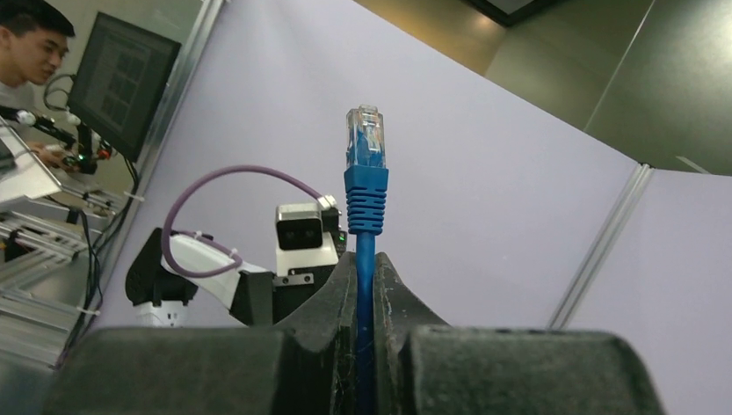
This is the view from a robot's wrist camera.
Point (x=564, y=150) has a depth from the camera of 88.0 cm.
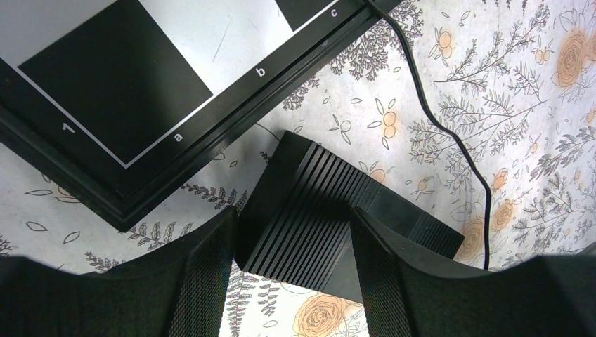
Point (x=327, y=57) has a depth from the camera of 11.2 cm.
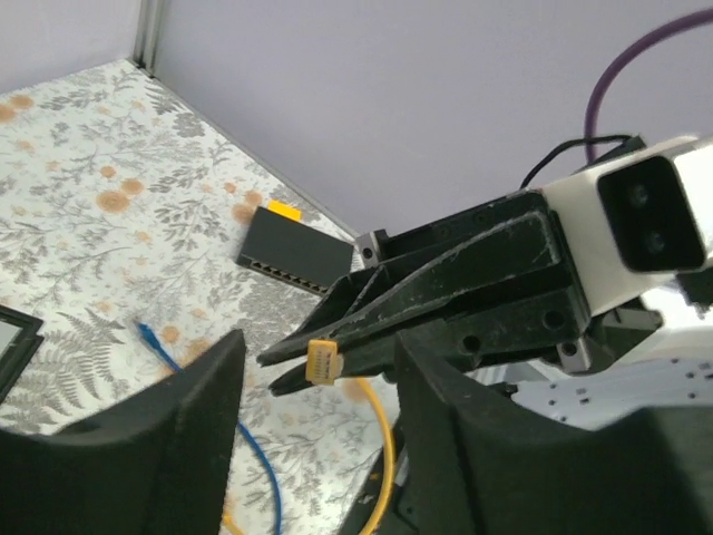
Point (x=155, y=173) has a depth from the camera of 68.0 cm.
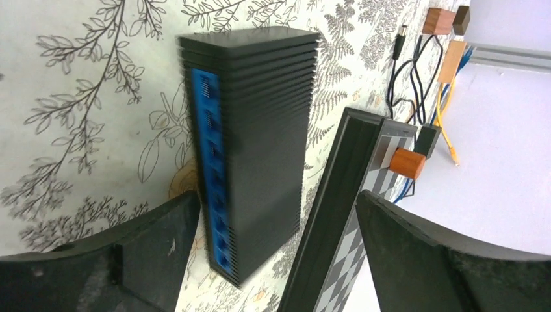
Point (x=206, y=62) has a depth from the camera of 10.9 cm.
